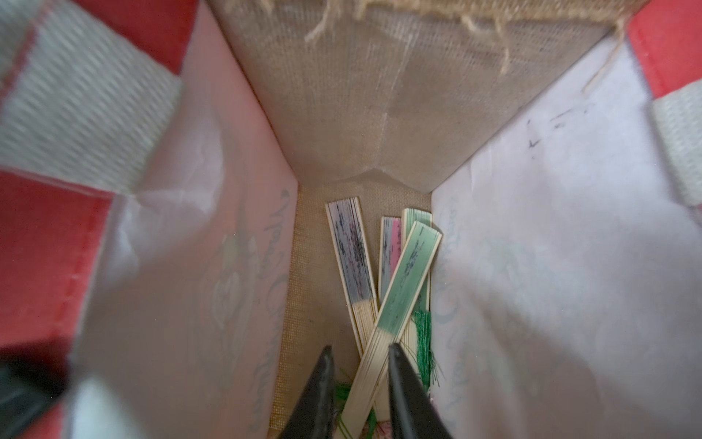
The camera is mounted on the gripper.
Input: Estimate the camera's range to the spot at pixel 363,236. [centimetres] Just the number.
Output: 25.5
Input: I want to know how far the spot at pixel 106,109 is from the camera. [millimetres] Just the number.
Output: 60
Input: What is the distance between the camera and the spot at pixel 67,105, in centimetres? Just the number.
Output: 5.6
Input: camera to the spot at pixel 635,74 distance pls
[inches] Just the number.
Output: 3.4
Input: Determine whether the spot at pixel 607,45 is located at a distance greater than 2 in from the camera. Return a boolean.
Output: True
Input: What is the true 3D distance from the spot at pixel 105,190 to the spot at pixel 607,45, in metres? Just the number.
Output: 0.174
